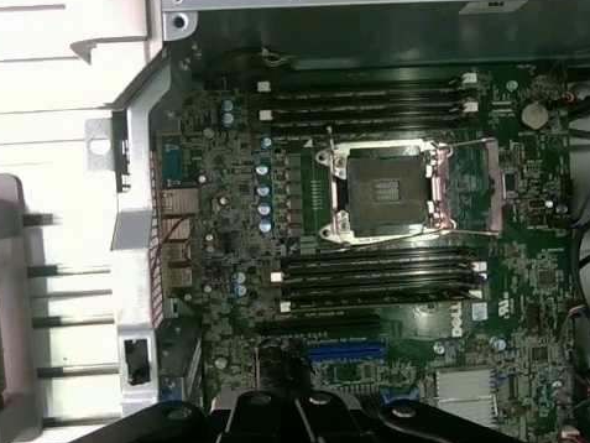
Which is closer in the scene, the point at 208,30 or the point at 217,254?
the point at 208,30

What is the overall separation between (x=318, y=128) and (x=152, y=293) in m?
0.195

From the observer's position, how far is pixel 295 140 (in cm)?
35.7

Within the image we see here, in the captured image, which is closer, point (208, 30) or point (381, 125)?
point (208, 30)

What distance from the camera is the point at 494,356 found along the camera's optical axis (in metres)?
0.382

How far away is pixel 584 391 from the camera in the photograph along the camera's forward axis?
1.273 ft

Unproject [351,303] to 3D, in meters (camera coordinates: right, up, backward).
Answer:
(0.042, -0.061, -0.365)

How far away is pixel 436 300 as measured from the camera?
0.366 meters

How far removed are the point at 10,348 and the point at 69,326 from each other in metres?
0.047

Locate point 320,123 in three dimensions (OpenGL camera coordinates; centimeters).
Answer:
(1.9, 7.2, -35.8)

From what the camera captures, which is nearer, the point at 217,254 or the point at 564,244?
the point at 217,254

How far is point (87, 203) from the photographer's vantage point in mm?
362

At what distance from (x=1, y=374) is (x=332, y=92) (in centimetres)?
31.8

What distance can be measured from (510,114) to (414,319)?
0.556ft

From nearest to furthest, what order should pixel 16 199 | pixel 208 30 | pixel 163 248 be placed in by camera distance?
pixel 208 30
pixel 163 248
pixel 16 199

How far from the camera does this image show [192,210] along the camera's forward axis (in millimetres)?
324

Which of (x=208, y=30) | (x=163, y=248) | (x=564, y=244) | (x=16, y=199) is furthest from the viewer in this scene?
(x=564, y=244)

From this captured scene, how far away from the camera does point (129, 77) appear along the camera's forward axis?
0.665 ft

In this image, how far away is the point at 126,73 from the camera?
0.665ft

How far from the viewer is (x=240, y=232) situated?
14.06 inches

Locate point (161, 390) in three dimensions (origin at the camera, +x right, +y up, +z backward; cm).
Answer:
(-6.1, -7.7, -21.9)

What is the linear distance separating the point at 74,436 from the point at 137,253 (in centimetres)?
24.9

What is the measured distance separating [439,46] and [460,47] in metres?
0.018
